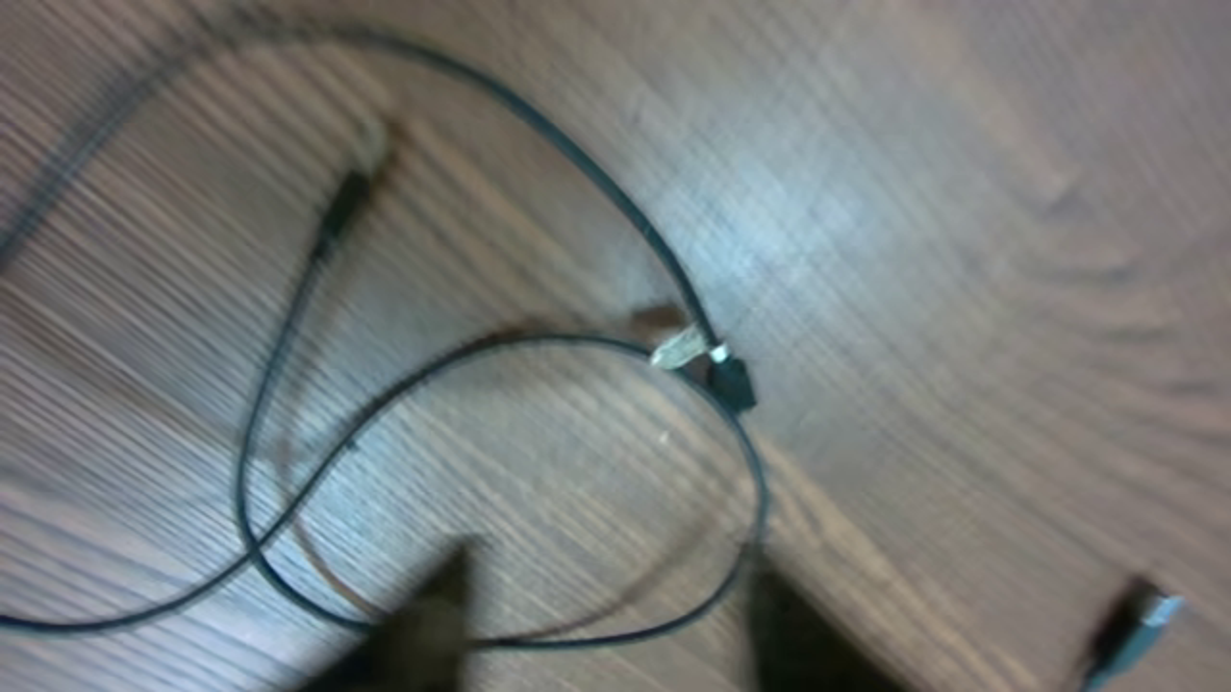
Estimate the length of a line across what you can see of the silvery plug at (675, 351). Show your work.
Actual span ~ 1.7 cm
Endpoints: (653, 365), (702, 336)
Span in the image = sqrt((702 - 653)**2 + (365 - 336)**2) = 57 px
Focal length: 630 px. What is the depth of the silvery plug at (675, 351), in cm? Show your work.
Distance from the camera = focal length * actual span / span in the image = 630 * 1.7 / 57 = 18.8 cm
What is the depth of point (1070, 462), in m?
0.219
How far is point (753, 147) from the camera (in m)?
0.172
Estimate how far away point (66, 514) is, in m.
0.189
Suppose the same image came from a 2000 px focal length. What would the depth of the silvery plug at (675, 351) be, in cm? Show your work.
Distance from the camera = focal length * actual span / span in the image = 2000 * 1.7 / 57 = 59.6 cm
